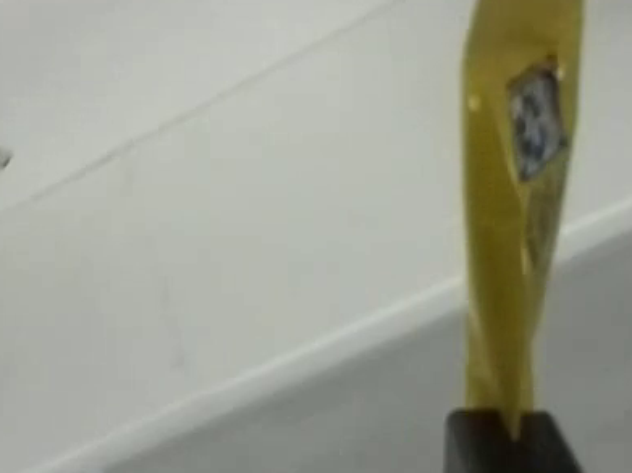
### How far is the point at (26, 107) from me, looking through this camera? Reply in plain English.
Somewhere near 39.0cm.

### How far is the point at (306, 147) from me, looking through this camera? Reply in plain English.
Somewhere near 39.4cm.

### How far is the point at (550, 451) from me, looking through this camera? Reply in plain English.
Somewhere near 15.1cm.

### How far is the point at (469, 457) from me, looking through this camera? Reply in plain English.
Somewhere near 15.3cm.

